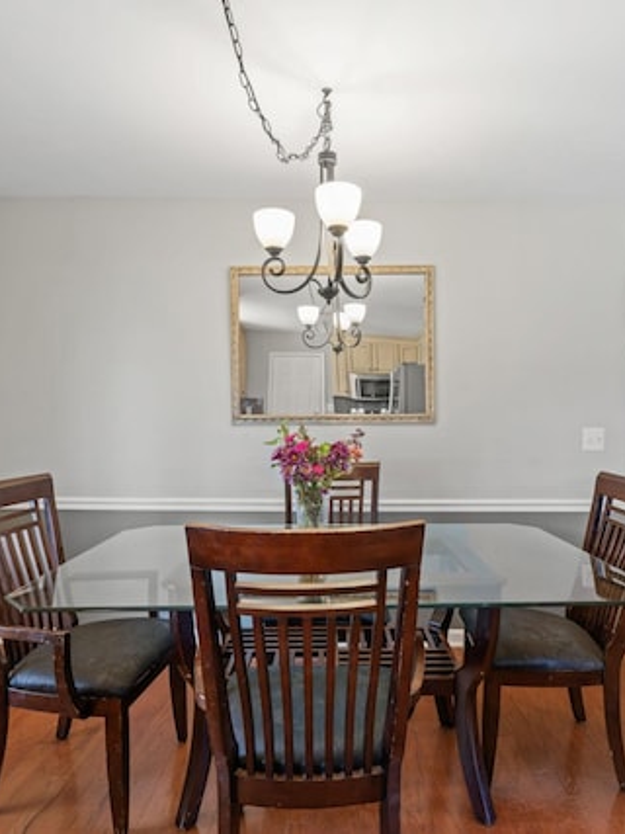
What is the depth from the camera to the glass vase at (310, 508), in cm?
219.9
